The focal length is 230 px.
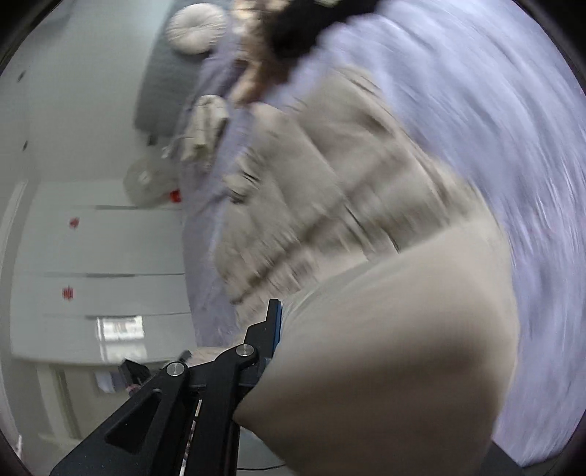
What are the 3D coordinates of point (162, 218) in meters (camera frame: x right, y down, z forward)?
(-1.306, -0.325, 2.064)

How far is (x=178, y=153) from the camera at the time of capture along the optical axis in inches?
51.60

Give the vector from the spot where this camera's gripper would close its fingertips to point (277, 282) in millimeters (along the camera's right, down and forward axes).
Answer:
(-18, 16, 240)

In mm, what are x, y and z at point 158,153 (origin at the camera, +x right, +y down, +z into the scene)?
(-1295, -966, 1841)

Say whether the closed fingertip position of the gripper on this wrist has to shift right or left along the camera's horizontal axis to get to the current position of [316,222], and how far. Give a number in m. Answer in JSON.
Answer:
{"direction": "right", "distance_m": 0.033}

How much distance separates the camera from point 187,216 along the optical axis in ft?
3.913

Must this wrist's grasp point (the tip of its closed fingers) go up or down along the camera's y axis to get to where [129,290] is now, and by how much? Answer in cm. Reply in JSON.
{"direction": "down", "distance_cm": 31.1}

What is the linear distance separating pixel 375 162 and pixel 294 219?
0.132m

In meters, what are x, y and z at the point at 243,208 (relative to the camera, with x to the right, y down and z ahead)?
(-0.097, -0.089, 0.477)

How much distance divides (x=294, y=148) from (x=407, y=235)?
0.621 feet

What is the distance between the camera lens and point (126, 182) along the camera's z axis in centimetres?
170.8

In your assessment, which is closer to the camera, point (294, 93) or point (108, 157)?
point (294, 93)

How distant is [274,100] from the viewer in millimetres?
433

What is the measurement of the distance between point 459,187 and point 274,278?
0.305m

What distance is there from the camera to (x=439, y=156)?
0.172 m

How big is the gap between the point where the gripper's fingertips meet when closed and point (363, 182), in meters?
0.157

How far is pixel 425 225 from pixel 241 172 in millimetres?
385

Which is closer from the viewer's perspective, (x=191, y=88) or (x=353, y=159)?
(x=353, y=159)

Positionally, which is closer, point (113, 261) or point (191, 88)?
point (191, 88)

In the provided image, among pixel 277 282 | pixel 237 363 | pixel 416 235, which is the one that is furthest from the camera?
pixel 277 282

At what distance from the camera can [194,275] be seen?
39.11 inches

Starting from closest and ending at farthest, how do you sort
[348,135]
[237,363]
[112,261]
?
[237,363] → [348,135] → [112,261]

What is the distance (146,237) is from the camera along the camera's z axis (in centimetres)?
187.9

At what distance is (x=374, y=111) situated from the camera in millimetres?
194

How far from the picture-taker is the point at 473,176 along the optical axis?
0.144 meters

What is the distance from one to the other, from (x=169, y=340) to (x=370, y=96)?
78.87 inches

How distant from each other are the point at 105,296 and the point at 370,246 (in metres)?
2.065
